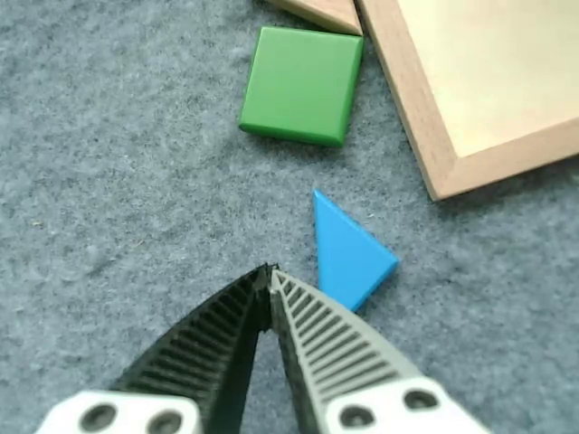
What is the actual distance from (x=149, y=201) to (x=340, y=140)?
0.072 m

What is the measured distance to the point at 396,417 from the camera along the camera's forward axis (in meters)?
0.068

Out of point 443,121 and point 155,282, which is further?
point 155,282

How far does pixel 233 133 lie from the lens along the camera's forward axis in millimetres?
145

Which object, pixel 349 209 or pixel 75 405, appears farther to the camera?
pixel 349 209

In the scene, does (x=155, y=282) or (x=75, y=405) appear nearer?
(x=75, y=405)

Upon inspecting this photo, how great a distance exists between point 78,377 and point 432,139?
0.146 m

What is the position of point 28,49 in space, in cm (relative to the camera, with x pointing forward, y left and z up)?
(16.2, 10.3, 6.7)

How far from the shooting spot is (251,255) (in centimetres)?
14.1

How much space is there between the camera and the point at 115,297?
0.148 m

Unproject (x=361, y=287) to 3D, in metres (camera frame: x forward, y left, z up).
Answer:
(0.125, -0.022, -0.022)

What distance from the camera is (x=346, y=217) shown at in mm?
129

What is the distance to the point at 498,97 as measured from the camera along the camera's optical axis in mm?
128

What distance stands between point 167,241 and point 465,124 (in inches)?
4.21

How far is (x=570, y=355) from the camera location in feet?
0.401

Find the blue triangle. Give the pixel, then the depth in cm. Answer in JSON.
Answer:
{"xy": [348, 254], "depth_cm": 12.6}

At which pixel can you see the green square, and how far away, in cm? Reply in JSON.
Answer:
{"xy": [303, 83], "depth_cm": 13.2}

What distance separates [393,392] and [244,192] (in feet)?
0.288

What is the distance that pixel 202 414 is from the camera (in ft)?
0.236
